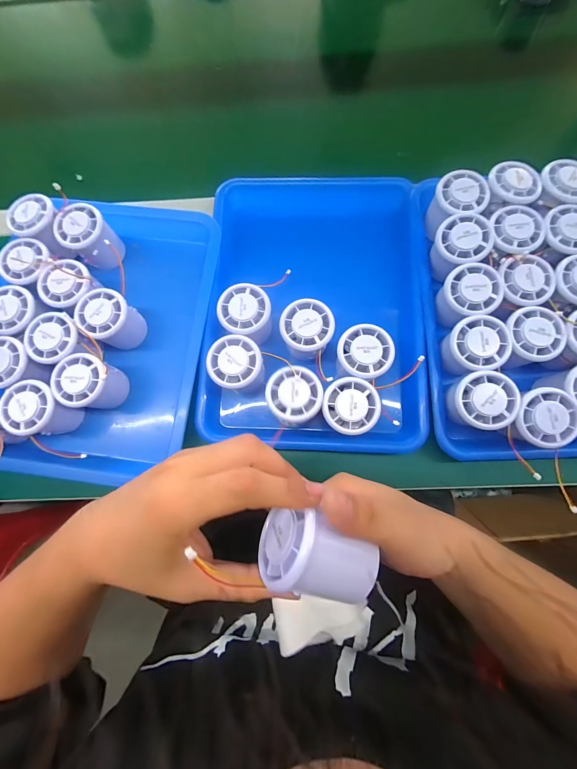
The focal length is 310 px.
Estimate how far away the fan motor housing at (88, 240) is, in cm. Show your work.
Opposite edges: (57, 213), (123, 259)
Real span ≈ 9.9 cm
Span in the image = √((123 - 57)² + (259 - 213)²) = 80 px
Depth = focal length · real span / span in the image = 310 · 9.9 / 80 = 38.4 cm
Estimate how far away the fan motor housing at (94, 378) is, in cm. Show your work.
Opposite edges: (49, 383), (129, 383)
Real span ≈ 9.0 cm
Span in the image = 129 - 49 = 80 px
Depth = focal length · real span / span in the image = 310 · 9.0 / 80 = 34.9 cm
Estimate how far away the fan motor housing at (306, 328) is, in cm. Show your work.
Opposite edges: (306, 298), (306, 359)
Real span ≈ 6.7 cm
Span in the image = 359 - 298 = 61 px
Depth = focal length · real span / span in the image = 310 · 6.7 / 61 = 34.0 cm
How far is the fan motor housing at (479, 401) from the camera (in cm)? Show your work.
Opposite edges: (446, 400), (521, 400)
Real span ≈ 7.6 cm
Span in the image = 521 - 446 = 75 px
Depth = focal length · real span / span in the image = 310 · 7.6 / 75 = 31.4 cm
